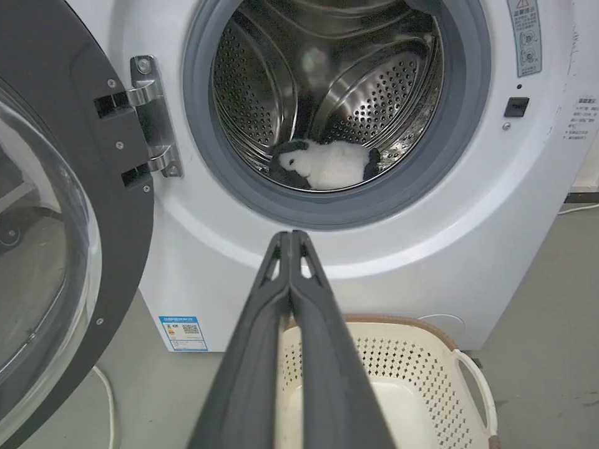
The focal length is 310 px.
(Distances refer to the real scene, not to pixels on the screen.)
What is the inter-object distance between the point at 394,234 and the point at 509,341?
0.424 meters

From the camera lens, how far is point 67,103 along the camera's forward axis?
0.242 metres

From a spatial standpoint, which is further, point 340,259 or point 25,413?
point 340,259

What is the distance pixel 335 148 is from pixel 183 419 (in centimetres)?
55.2

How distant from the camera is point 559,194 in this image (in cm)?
38.7

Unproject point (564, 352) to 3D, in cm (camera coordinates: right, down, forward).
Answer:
(53.5, 25.9, 61.8)

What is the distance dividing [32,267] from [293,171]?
0.413 m

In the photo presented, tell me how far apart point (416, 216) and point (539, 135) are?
6.62 inches

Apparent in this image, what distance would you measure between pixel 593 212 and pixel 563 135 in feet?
3.046

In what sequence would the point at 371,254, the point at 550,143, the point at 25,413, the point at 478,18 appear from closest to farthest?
1. the point at 25,413
2. the point at 478,18
3. the point at 550,143
4. the point at 371,254

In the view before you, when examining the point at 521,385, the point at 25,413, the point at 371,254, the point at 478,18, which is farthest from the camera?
the point at 521,385

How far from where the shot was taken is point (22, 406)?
0.677ft

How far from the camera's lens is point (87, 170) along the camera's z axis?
0.272 meters

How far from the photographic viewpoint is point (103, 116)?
27.9 centimetres

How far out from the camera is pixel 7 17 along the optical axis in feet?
0.629

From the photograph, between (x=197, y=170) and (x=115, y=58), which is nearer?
(x=115, y=58)

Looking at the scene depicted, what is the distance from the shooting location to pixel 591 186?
1.001 m

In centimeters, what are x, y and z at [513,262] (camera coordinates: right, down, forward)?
(31.5, 5.6, 45.5)

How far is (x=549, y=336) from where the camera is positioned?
0.649 metres

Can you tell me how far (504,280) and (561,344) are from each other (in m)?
0.318

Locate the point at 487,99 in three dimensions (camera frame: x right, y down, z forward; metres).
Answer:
(0.212, -0.142, 0.343)

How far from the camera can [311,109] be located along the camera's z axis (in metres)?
0.646

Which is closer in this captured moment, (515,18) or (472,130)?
(515,18)
